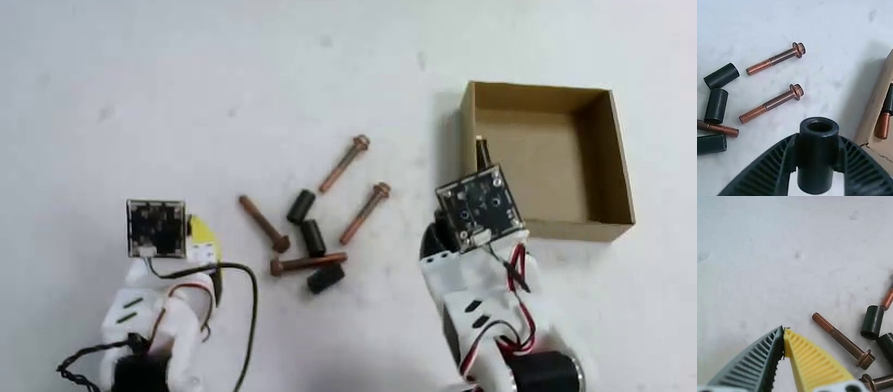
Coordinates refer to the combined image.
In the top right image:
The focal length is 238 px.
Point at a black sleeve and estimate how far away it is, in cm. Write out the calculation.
Pixel: (817, 164)
Opposite edges: (818, 117), (818, 194)
Span in pixels = 194 - 117 = 77 px
True span ≈ 4.3 cm
Depth = focal length * true span / span in pixels = 238 * 4.3 / 77 = 13.3 cm
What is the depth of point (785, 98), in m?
0.27
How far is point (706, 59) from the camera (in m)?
0.29
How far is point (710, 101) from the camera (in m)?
0.25
